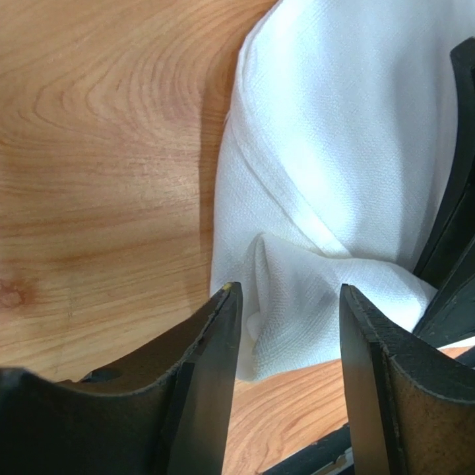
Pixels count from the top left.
Determine the axial distance between the fingertips and the cloth at pixel (340, 139). [cm] Tell me briefly.
6.2cm ahead.
Tell me which way, left or right, the TCP should go for the cloth at pixel (340, 139). Tell me briefly.
For the cloth at pixel (340, 139), it's right.
